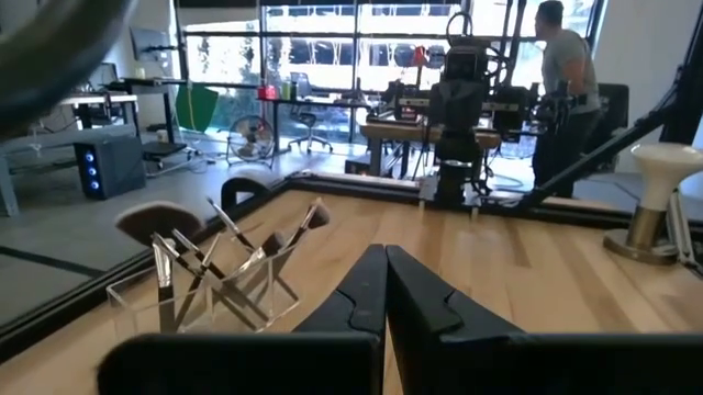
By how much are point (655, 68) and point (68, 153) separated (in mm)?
5470

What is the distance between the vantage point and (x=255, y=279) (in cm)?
35.5

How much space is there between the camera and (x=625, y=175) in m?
3.797

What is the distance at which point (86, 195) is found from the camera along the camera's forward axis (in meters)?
3.072

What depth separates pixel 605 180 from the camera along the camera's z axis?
3.682 meters

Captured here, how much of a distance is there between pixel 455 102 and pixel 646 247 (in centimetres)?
39.1

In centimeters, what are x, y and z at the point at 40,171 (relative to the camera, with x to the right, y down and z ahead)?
(-274.0, -25.7, 307.2)

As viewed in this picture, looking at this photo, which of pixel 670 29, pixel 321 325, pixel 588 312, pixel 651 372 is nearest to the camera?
pixel 651 372

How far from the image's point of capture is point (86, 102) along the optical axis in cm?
313.8

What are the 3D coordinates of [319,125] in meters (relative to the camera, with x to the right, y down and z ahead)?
(-0.420, -0.907, 4.282)

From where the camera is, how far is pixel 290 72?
4.216 metres

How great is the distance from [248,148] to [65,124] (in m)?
1.726

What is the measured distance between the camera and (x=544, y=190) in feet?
2.250

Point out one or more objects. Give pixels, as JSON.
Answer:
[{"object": "small clear plastic holder", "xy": [210, 295]}, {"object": "person", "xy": [566, 77]}]

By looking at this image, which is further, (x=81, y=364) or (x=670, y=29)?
(x=670, y=29)

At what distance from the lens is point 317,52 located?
4.071 m

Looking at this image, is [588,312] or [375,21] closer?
[588,312]

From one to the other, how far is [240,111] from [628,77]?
416.4cm
